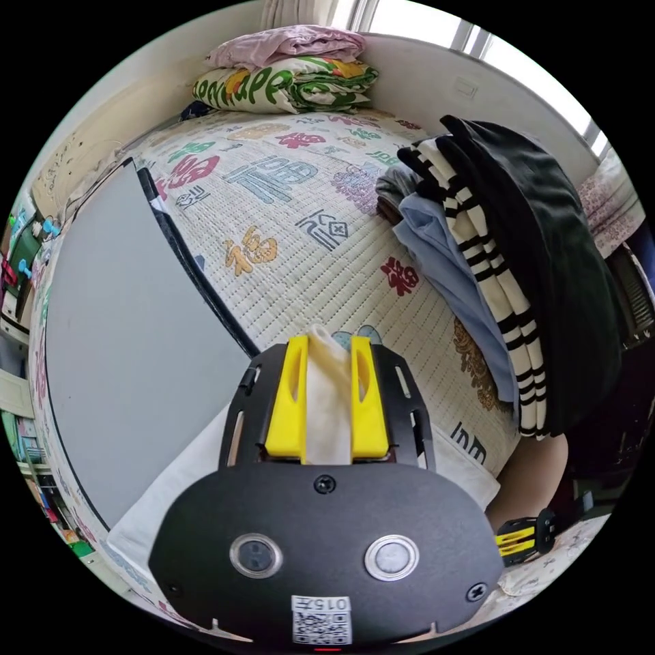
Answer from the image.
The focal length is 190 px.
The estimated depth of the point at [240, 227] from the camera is 258 mm.
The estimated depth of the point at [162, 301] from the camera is 199 mm.
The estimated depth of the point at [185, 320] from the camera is 196 mm.
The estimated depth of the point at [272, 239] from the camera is 258 mm.
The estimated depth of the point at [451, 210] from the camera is 166 mm.
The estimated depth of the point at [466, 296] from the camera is 219 mm.
